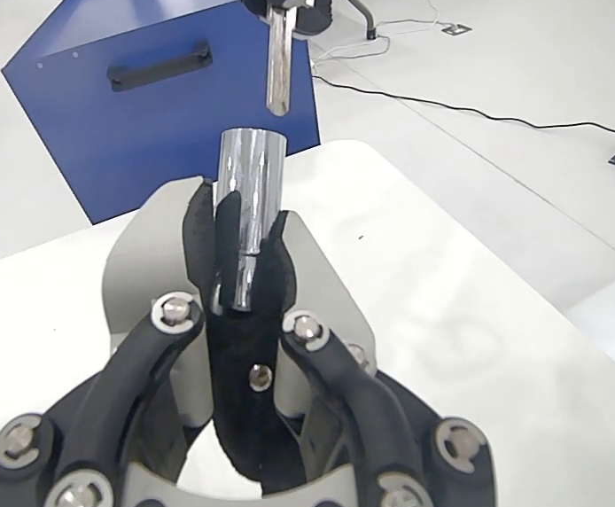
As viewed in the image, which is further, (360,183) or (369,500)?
(360,183)

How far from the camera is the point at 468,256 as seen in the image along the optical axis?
1.488 feet

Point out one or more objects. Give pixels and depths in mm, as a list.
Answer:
- key (279, 58): 127 mm
- lock (253, 191): 119 mm

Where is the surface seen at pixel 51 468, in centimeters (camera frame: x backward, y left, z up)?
(-6.7, 4.2, -3.6)

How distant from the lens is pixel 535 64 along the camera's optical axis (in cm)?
202.1

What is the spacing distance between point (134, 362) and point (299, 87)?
0.592 meters

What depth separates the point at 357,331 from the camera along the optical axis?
9.6cm

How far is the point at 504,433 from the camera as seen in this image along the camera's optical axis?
32.9cm

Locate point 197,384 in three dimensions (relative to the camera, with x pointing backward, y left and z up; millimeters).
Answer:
(-94, 24, -29)

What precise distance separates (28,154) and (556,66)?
2.635 meters

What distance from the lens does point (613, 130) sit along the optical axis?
1.598 meters

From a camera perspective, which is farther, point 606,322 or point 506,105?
point 506,105

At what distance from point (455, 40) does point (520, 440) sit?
245.9cm

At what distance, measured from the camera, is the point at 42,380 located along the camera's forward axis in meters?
0.399

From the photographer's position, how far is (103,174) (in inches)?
23.94

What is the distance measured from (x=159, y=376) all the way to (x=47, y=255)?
564 millimetres

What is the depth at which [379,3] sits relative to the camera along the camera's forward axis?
2.923 m
